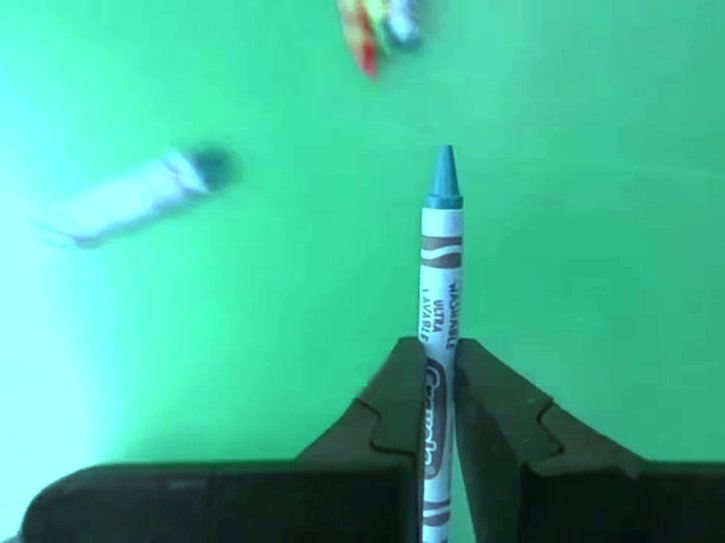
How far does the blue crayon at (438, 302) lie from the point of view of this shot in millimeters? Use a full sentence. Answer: The camera sees the blue crayon at (438, 302) at a depth of 96 mm.
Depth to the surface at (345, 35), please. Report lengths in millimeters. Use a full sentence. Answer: The image puts the surface at (345, 35) at a depth of 193 mm.
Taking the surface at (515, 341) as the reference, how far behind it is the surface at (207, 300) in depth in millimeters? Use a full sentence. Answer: Along the depth axis, the surface at (207, 300) lies beyond the surface at (515, 341) by 33 mm.
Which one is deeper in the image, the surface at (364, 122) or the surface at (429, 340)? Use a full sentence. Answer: Comparing how far the surface at (429, 340) and the surface at (364, 122) are from the camera, the farther is the surface at (364, 122).
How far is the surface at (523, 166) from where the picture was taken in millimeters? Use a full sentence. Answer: The surface at (523, 166) has a depth from the camera of 182 mm.
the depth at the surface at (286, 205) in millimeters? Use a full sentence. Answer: The scene depth at the surface at (286, 205) is 208 mm.
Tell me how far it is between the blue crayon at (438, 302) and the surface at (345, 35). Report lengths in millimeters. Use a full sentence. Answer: distance from the blue crayon at (438, 302) to the surface at (345, 35) is roughly 140 mm
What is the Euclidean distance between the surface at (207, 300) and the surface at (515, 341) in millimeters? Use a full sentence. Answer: Between the surface at (207, 300) and the surface at (515, 341), the distance is 134 mm.
